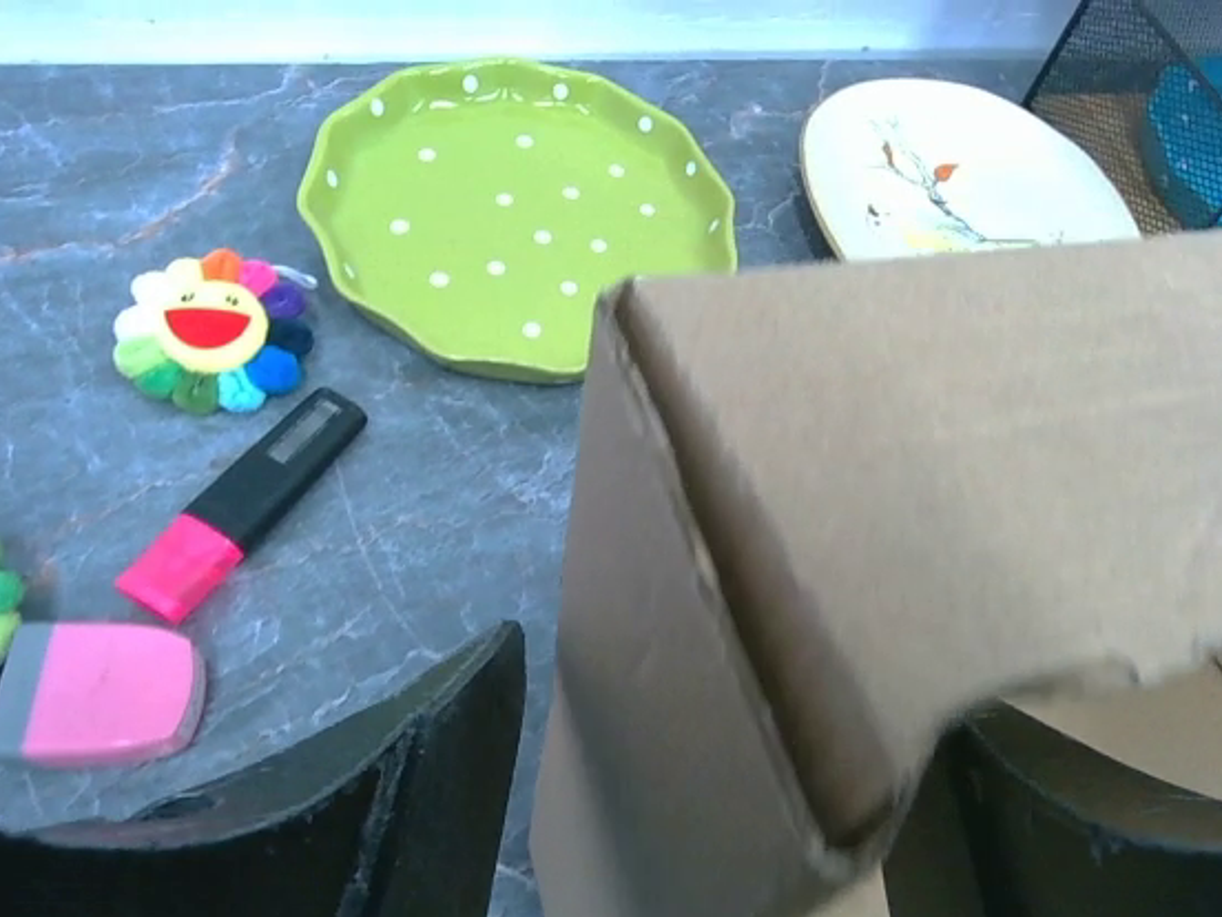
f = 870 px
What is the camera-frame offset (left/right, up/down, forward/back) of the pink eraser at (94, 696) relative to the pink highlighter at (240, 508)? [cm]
2.2 cm left, 5.9 cm down, 4.4 cm back.
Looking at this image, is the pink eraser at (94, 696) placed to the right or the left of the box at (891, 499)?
Left.
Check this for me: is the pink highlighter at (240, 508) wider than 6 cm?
No.
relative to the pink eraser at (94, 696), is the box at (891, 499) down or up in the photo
Up.
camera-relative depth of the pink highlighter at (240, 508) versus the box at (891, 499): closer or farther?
Farther.
